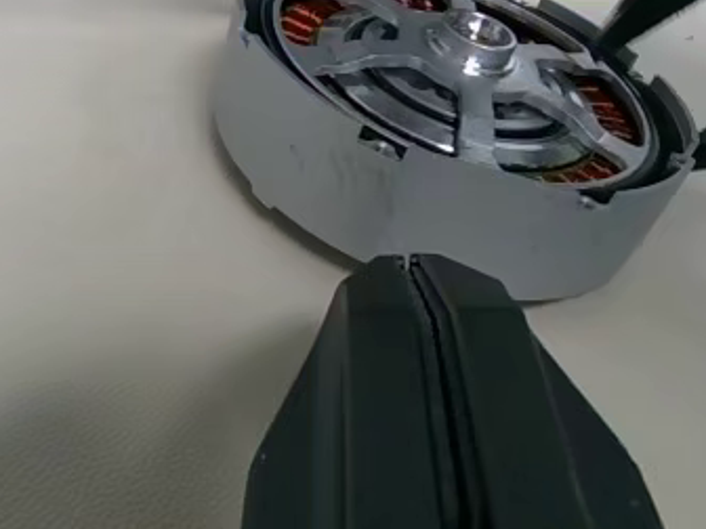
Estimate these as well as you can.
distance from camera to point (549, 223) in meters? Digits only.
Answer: 0.138
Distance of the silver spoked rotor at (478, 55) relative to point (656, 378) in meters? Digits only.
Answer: 0.068
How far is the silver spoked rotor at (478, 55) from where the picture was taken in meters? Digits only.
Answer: 0.154
